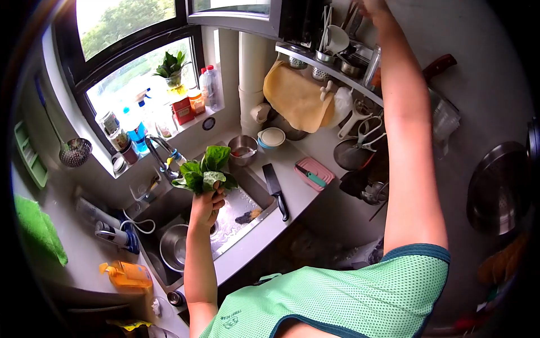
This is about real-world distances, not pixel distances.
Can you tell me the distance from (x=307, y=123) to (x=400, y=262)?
49.0 centimetres

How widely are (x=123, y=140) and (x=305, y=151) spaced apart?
2.800ft

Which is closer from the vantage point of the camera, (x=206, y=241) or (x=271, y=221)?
(x=206, y=241)

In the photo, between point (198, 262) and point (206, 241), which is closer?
point (198, 262)

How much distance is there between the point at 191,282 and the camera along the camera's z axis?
0.272 metres

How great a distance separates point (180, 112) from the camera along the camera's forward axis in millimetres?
697

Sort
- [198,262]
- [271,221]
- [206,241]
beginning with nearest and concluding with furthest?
[198,262] < [206,241] < [271,221]

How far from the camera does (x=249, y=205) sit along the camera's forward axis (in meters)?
0.906

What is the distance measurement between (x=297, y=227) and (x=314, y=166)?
81.3 centimetres

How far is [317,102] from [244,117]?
1.395 feet

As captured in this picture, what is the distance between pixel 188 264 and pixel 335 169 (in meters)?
0.748

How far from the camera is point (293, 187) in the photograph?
30.09 inches

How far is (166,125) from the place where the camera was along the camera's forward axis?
0.615 meters

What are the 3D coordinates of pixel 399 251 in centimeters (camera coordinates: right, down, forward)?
(13.7, 9.9, 13.7)

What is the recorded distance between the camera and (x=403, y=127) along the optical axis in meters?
0.178

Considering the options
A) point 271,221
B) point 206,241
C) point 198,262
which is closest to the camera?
point 198,262

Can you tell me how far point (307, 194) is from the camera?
2.496ft

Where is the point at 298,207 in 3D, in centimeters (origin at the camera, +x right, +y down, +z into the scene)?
(9.4, 19.3, 71.4)

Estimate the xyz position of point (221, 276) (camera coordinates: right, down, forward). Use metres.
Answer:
(-0.200, 0.417, 0.510)

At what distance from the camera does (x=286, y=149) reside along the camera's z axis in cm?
87.7

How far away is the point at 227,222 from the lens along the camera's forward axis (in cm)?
83.3

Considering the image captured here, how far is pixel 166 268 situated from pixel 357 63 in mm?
1197
